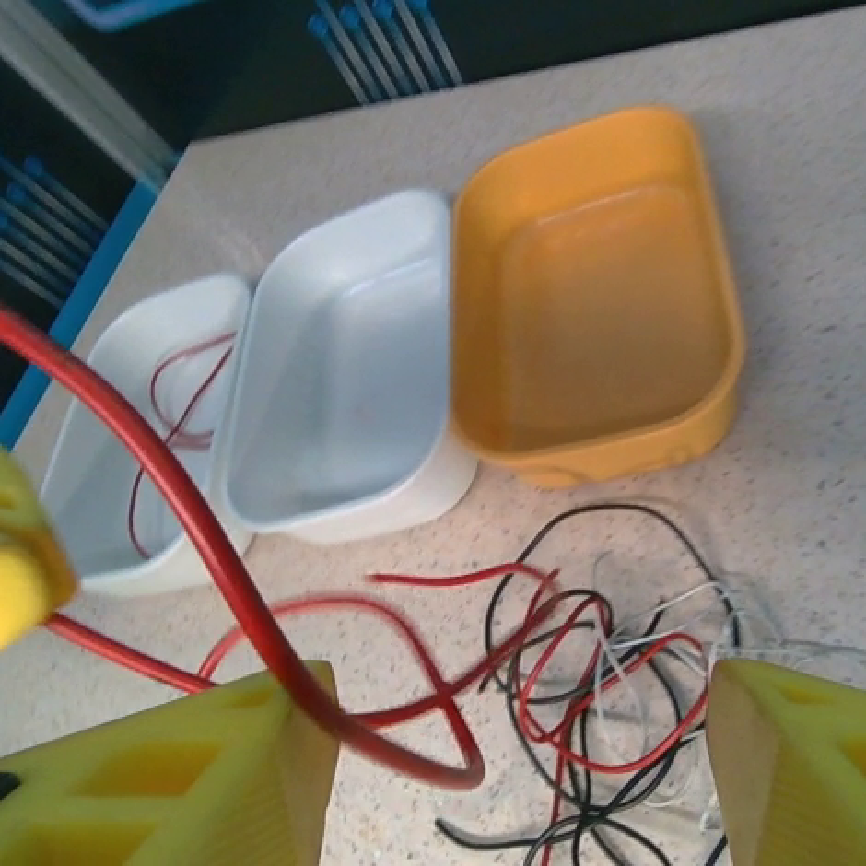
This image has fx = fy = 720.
- Point to an orange tray, then give the depth in metres.
- (592, 295), 0.482 metres
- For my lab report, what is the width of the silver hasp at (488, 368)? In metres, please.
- I don't see the silver hasp anywhere in the frame.
